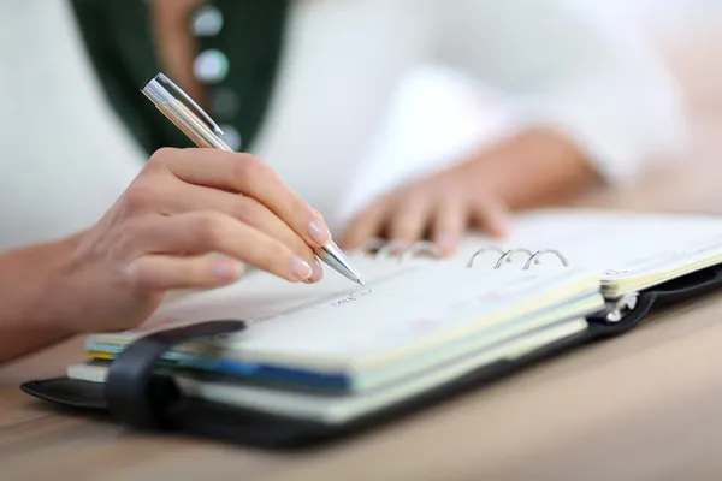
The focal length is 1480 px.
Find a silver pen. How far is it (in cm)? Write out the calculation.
Pixel: (211, 138)
Edge pixels: (148, 81), (362, 283)
Apparent size = sqrt((362 - 148)**2 + (283 - 81)**2) = 294 px
Actual size ~ 12.9 cm
Distance from the camera = focal length * actual size / apparent size = 1480 * 12.9 / 294 = 64.9 cm
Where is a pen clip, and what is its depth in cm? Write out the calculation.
Pixel: (188, 102)
Edge pixels: (157, 75), (223, 134)
Apparent size = sqrt((223 - 157)**2 + (134 - 75)**2) = 89 px
Actual size ~ 3.9 cm
Distance from the camera = focal length * actual size / apparent size = 1480 * 3.9 / 89 = 64.9 cm
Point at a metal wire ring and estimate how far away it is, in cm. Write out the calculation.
Pixel: (545, 251)
Edge pixels: (524, 265), (566, 257)
Apparent size = sqrt((566 - 524)**2 + (265 - 257)**2) = 43 px
Actual size ~ 1.9 cm
Distance from the camera = focal length * actual size / apparent size = 1480 * 1.9 / 43 = 65.4 cm
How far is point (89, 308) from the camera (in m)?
0.655
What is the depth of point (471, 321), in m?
0.565
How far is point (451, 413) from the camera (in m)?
0.562
